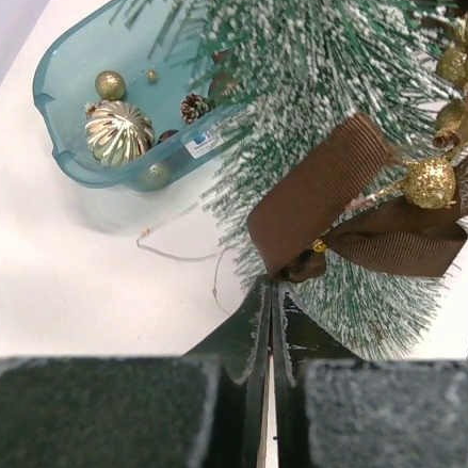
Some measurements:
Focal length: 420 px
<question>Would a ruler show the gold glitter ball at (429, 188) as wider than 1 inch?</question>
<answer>Nope.</answer>
